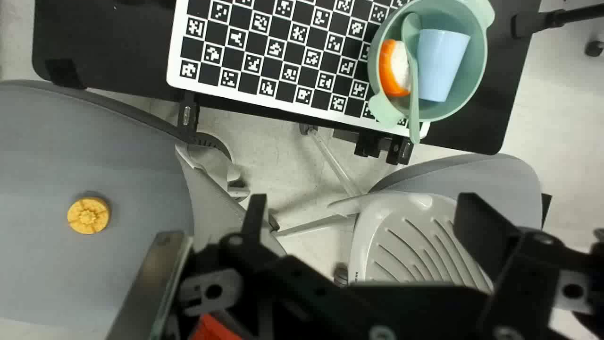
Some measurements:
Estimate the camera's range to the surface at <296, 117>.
18.7 inches from the camera.
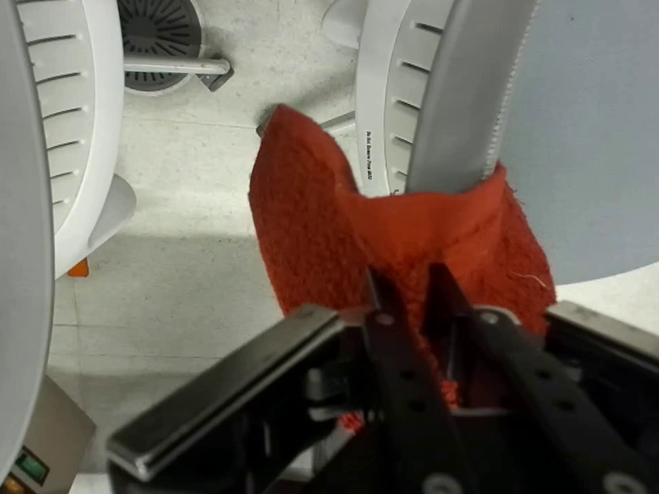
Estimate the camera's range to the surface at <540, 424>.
3.3 inches from the camera.
